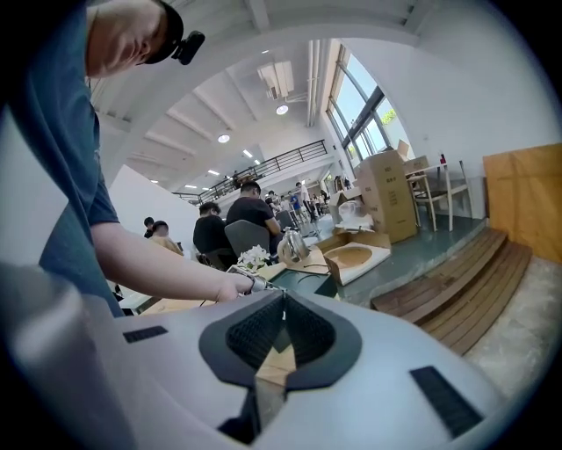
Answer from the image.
Say how far the surface at (321, 155) is from the surface at (247, 199).
=> Looks like 6.54 m.
Please determine whether the surface at (321, 155) is closer to the camera than the surface at (247, 199).
=> No
Q: distance between the surface at (282, 149) and the surface at (242, 132)?
=> Around 2.35 m.
The surface at (263, 188) and the surface at (281, 130): distance?
=> Around 3.32 m.
Depth reading at the surface at (281, 130)?
=> 6.21 m, roughly.
